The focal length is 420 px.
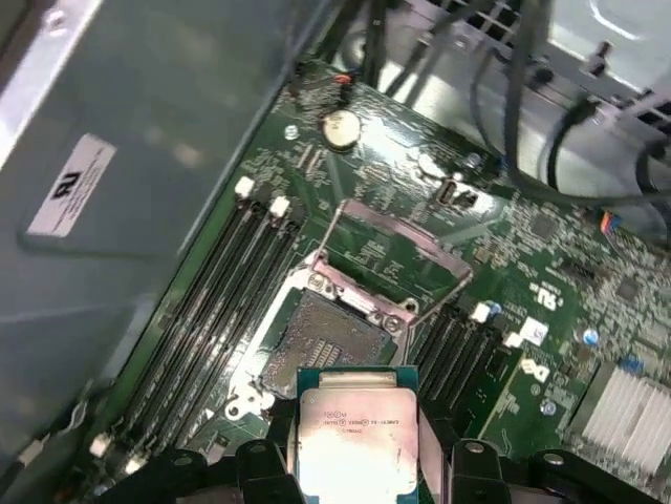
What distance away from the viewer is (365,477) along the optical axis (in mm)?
153

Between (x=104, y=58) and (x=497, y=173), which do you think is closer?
(x=104, y=58)

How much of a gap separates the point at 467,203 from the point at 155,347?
18.6 cm

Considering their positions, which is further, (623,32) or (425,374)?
(425,374)

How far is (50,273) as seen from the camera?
126 mm

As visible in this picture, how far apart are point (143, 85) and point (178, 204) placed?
74 millimetres

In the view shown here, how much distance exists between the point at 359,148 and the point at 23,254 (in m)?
0.165

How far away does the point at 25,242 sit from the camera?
109mm

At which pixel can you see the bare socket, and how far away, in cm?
(320,340), 22.1 cm

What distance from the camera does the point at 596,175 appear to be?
24.6cm

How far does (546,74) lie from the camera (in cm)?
24.1

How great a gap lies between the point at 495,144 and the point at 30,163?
0.227m

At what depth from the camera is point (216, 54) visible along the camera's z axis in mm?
150

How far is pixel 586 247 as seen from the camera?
0.230 metres

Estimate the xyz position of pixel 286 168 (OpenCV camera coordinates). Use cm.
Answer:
(-2.6, -4.9, 22.9)

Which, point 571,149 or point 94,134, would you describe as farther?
point 571,149

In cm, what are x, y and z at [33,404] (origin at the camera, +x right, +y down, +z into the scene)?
(-11.8, 5.8, 16.1)

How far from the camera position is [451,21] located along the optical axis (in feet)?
0.776

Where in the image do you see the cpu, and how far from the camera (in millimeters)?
[356, 435], 153 millimeters
